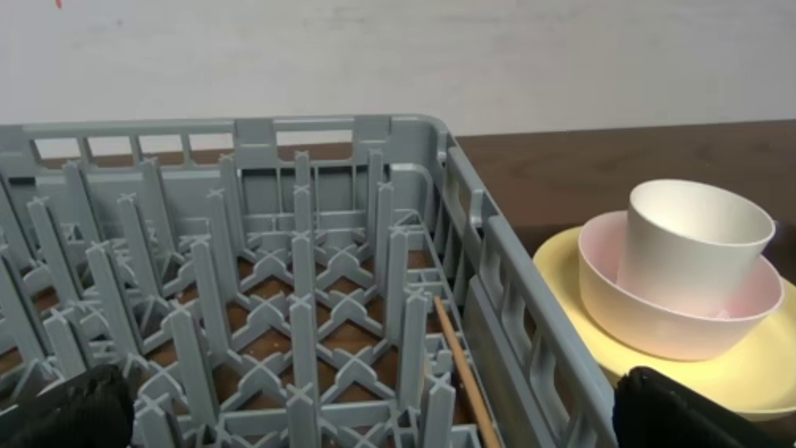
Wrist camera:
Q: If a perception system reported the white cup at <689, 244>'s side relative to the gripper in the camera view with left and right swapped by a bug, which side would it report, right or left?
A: left
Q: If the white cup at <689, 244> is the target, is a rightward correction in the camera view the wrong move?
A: no
